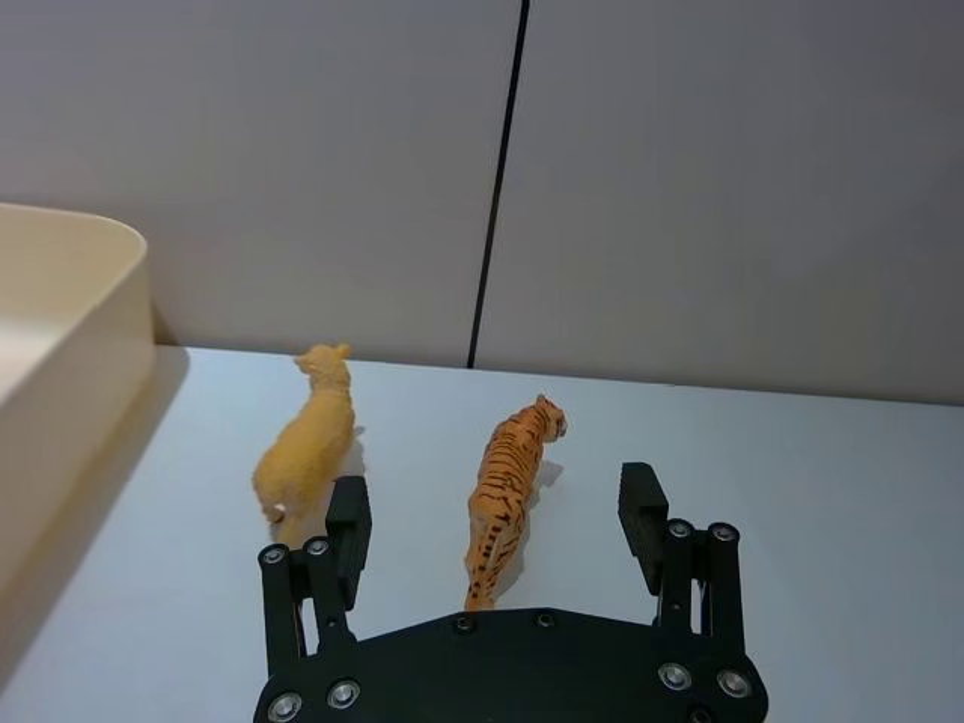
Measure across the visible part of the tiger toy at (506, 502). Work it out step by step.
Physical span ≈ 2.4 cm
Edge pixels: (473, 490), (528, 511)
Apparent span = √((528 − 473)² + (511 − 490)²) = 59 px
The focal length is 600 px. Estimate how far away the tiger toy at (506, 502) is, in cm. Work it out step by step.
Distance = focal length × physical span ÷ apparent span = 600 × 2.4 ÷ 59 = 24.4 cm
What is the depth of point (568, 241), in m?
0.346
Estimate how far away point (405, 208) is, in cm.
33.2
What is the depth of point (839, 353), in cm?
39.7
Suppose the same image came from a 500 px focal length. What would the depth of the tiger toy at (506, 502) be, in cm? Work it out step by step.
Distance = focal length × physical span ÷ apparent span = 500 × 2.4 ÷ 59 = 20.3 cm
